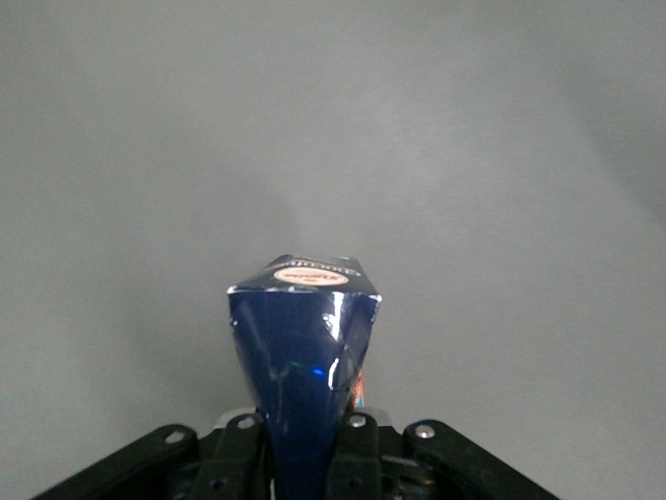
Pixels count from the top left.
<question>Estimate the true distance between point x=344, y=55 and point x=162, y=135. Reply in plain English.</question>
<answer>The distance of point x=344, y=55 from point x=162, y=135 is about 125mm.</answer>
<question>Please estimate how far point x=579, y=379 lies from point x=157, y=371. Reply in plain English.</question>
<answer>Point x=157, y=371 lies at a distance from point x=579, y=379 of about 263mm.</answer>
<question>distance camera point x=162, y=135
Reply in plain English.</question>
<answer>The depth of point x=162, y=135 is 253mm.</answer>
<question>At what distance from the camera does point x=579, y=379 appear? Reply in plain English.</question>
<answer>From the look of it, point x=579, y=379 is 250mm from the camera.</answer>
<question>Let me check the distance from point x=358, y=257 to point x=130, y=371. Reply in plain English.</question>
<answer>Between point x=358, y=257 and point x=130, y=371, the distance is 160mm.</answer>
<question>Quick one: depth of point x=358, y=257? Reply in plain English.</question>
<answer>Relative to the camera, point x=358, y=257 sits at a depth of 252mm.</answer>
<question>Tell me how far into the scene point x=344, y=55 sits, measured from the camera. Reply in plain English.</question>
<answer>The camera is separated from point x=344, y=55 by 252mm.</answer>
